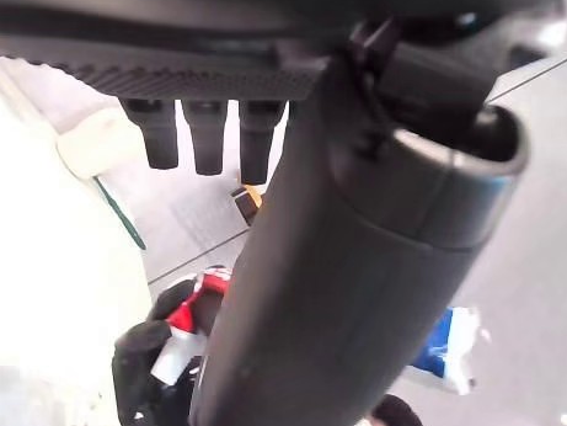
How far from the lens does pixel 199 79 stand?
7.4 centimetres

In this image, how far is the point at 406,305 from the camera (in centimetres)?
6.6

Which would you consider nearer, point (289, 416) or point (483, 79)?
point (483, 79)

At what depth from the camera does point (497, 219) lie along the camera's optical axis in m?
0.06

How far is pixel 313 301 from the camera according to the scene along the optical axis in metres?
0.07

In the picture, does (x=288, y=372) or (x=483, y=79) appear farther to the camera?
(x=288, y=372)

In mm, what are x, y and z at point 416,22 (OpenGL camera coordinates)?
(18, 26, -51)

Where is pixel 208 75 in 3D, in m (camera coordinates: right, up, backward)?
(-0.015, 0.027, -0.072)

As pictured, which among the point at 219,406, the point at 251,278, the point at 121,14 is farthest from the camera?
the point at 219,406

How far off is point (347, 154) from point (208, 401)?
0.08 metres

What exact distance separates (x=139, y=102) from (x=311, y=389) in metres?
0.10

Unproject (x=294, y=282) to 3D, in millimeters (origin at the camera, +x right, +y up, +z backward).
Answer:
(2, -12, -66)

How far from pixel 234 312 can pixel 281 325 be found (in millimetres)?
16

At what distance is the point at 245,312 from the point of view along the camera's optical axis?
7.9 centimetres

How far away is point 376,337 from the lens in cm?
7.1

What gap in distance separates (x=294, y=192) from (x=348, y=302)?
0.070ft

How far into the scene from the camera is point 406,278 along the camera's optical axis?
62 mm

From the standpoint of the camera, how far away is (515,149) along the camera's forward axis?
0.190 ft

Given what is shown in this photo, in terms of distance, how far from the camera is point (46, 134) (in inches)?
25.54

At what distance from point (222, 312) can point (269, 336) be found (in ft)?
0.08

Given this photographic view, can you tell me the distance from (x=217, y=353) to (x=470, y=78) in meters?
0.08

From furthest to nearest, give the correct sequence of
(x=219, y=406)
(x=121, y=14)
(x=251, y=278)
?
(x=219, y=406), (x=251, y=278), (x=121, y=14)

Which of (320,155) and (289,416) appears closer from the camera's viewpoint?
(320,155)
